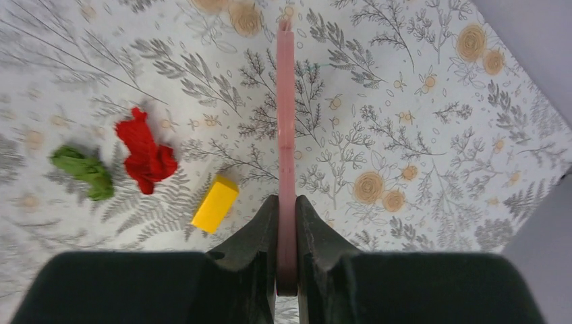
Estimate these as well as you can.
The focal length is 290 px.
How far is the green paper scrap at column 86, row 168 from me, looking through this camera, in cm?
~25.6 cm
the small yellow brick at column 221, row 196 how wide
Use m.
~0.026 m
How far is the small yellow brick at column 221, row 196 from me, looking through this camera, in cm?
~27.8 cm
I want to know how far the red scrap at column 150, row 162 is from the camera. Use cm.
~27.1 cm
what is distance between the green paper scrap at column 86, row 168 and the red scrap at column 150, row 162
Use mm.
~52 mm
